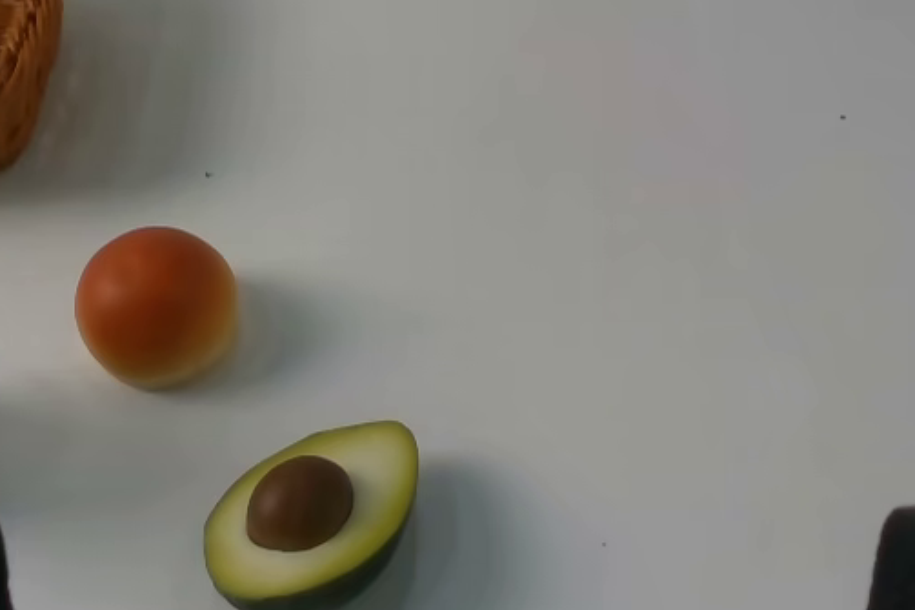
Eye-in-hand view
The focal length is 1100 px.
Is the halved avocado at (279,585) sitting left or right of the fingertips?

left

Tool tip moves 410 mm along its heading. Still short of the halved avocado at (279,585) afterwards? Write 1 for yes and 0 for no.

0

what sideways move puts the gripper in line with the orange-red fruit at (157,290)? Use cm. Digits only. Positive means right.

-8.7

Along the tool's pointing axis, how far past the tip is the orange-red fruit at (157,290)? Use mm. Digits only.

288

